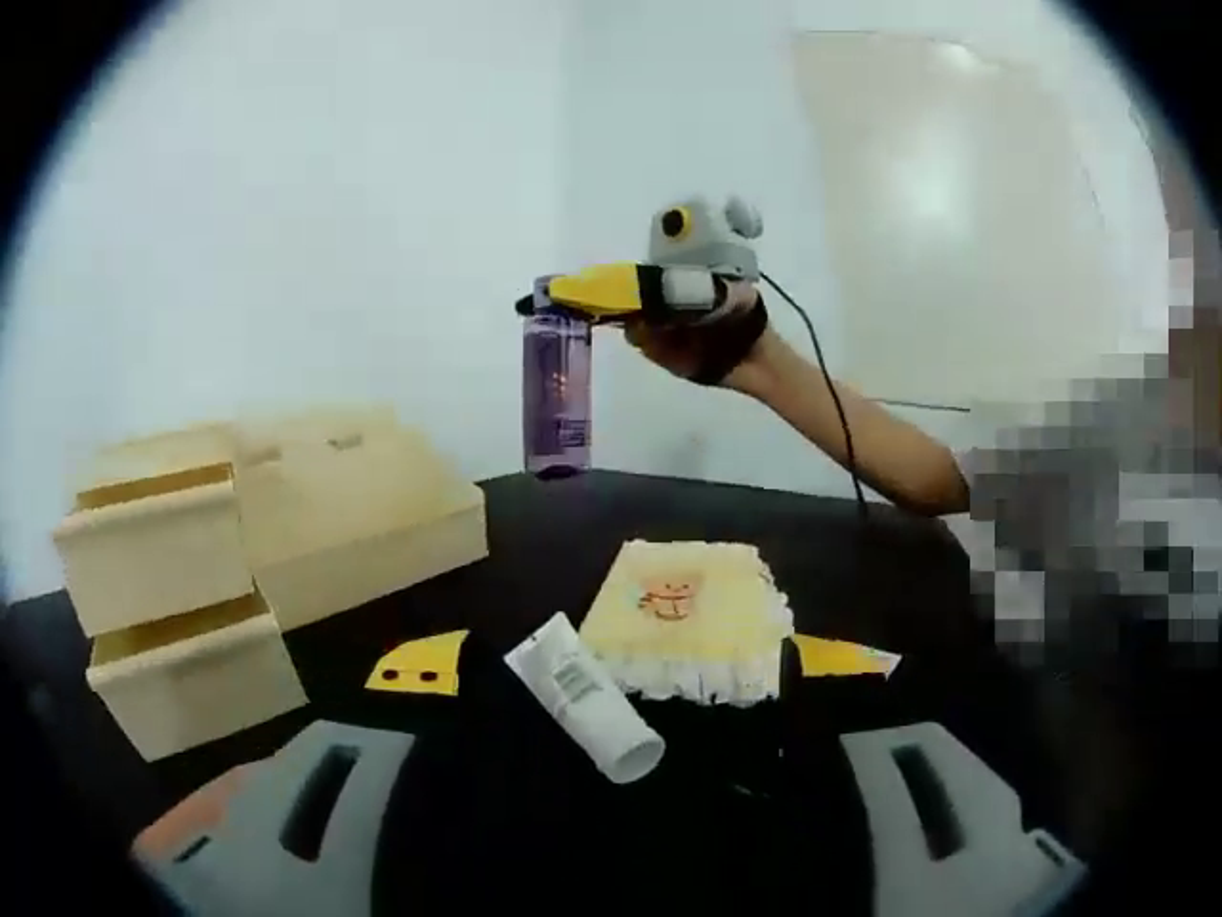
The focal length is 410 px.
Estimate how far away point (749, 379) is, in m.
0.309
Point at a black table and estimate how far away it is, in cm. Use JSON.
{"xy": [516, 564], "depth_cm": 34.1}
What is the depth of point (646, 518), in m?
0.468
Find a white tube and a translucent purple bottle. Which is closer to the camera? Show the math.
White tube: pixel (583, 700), depth ≈ 15.0 cm
Translucent purple bottle: pixel (556, 392), depth ≈ 20.7 cm
Depths: 15.0 < 20.7
Answer: white tube
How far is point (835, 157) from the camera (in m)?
0.426
